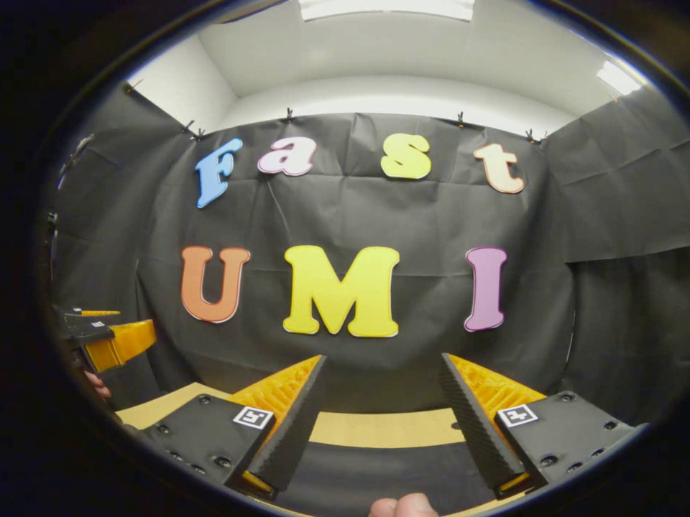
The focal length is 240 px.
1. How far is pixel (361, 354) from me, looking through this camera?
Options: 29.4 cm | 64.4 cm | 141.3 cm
64.4 cm
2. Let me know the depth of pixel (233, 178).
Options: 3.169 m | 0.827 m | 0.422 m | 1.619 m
0.827 m
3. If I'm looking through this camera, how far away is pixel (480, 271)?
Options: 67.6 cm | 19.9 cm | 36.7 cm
67.6 cm
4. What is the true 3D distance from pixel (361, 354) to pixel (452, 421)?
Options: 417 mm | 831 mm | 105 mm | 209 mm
417 mm
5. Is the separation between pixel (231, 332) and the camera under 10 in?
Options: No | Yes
No
